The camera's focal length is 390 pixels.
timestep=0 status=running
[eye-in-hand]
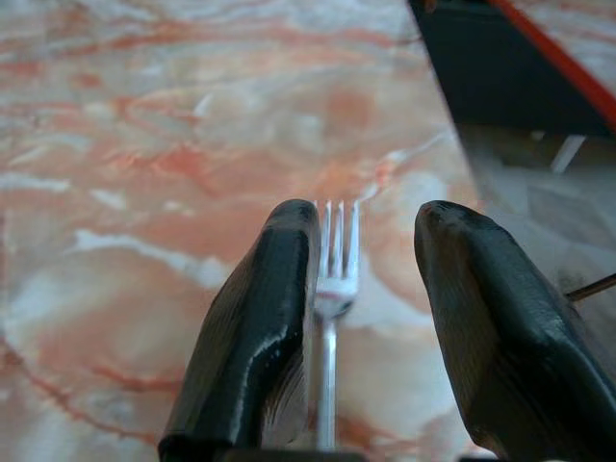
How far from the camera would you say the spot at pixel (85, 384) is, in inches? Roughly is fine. 5 in
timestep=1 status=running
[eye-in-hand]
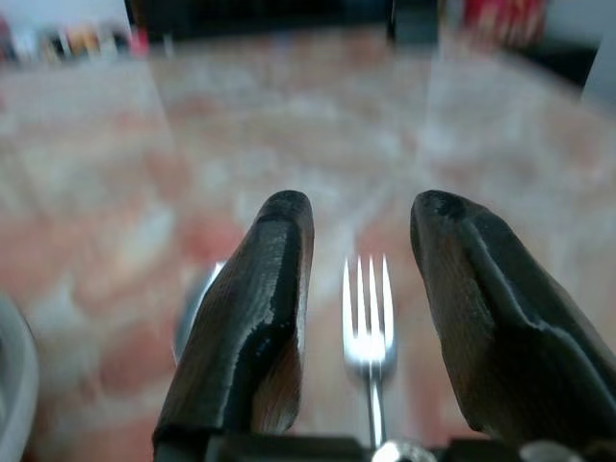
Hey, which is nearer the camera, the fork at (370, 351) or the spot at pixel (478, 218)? the spot at pixel (478, 218)
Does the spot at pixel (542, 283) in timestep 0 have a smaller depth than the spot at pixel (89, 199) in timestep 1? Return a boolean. true
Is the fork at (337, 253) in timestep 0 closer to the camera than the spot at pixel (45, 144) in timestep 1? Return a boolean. true
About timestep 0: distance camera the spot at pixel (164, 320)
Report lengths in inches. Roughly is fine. 6 in
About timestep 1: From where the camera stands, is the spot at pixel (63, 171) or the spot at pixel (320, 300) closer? the spot at pixel (320, 300)
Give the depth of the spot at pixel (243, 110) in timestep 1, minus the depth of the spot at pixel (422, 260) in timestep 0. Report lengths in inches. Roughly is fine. 13 in
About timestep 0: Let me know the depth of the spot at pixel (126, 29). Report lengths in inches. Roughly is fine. 15 in
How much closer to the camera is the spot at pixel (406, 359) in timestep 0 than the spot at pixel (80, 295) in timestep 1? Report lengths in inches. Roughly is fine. 3 in
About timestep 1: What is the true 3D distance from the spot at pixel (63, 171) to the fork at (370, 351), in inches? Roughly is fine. 13 in
